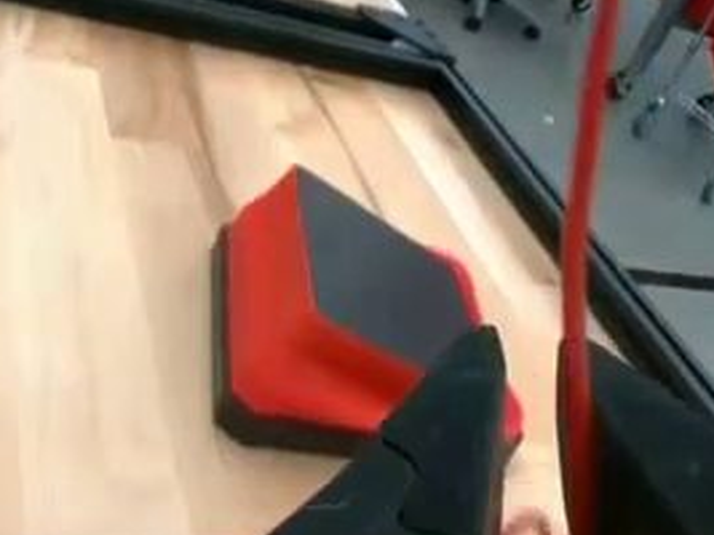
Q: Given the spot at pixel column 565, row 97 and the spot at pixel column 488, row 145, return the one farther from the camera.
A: the spot at pixel column 565, row 97
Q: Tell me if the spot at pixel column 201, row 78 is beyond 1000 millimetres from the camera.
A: no
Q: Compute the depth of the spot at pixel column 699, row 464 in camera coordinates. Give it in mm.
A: 70 millimetres
